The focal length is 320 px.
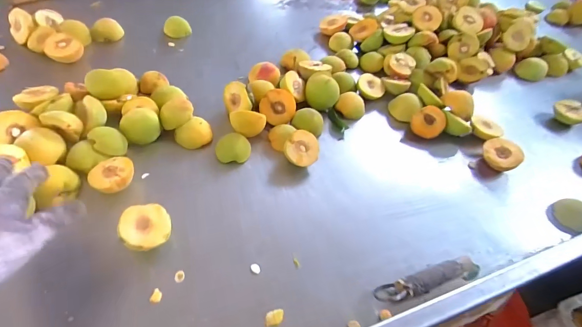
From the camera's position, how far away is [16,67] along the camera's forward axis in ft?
1.978

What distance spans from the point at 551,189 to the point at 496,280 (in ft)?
1.217

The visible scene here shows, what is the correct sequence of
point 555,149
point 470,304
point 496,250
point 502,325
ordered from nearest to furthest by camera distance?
point 470,304
point 496,250
point 502,325
point 555,149

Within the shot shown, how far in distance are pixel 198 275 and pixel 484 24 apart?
31.88 inches

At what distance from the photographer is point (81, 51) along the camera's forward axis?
62.4cm

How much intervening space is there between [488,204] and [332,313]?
32.0 cm

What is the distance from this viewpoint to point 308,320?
1.280 feet

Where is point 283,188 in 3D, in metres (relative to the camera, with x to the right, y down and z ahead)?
(-0.014, 0.040, 0.511)

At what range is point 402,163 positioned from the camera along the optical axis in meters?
0.579

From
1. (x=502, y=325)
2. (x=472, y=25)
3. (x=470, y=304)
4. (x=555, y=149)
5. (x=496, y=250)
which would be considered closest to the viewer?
(x=470, y=304)

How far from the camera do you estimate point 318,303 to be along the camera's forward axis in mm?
406

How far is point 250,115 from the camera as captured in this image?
0.536 meters

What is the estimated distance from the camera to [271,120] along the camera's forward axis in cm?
57.2

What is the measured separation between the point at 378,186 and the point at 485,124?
24.4 cm

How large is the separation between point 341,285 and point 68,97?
517 millimetres

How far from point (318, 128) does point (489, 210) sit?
299 millimetres

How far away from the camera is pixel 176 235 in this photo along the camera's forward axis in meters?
0.433

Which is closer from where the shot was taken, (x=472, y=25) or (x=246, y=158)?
(x=246, y=158)

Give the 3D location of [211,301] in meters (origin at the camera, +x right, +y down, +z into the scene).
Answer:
(-0.096, 0.165, 0.383)

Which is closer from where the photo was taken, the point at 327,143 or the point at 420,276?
the point at 420,276

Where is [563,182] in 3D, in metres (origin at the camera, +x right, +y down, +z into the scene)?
(0.495, 0.036, 0.627)

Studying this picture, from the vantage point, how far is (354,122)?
61.8 centimetres

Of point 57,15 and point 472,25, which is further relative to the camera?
point 472,25
